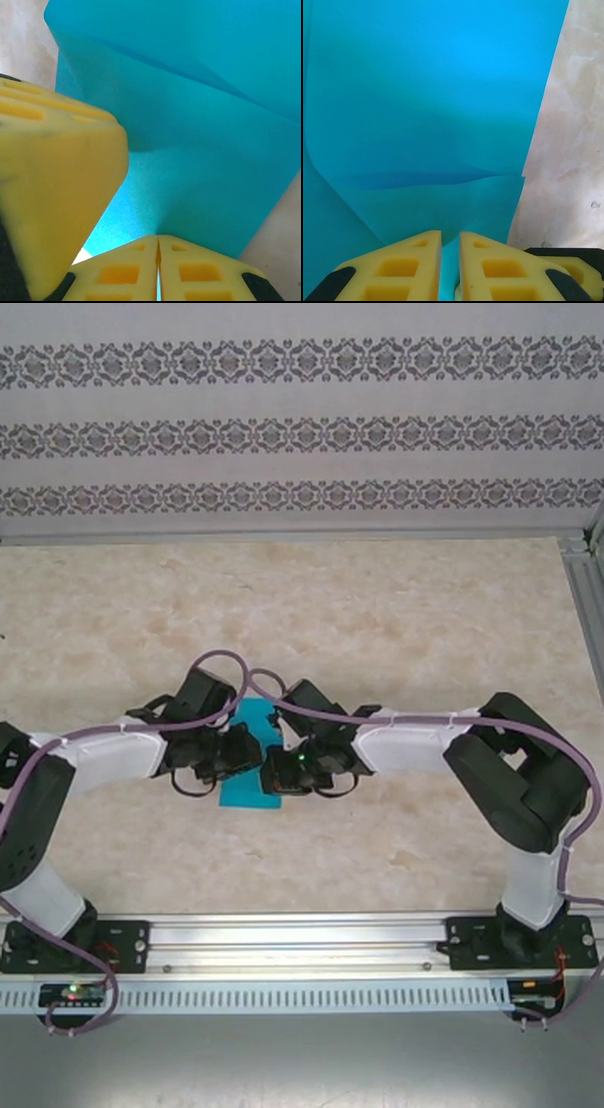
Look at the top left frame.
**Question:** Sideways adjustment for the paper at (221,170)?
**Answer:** right: 18 mm

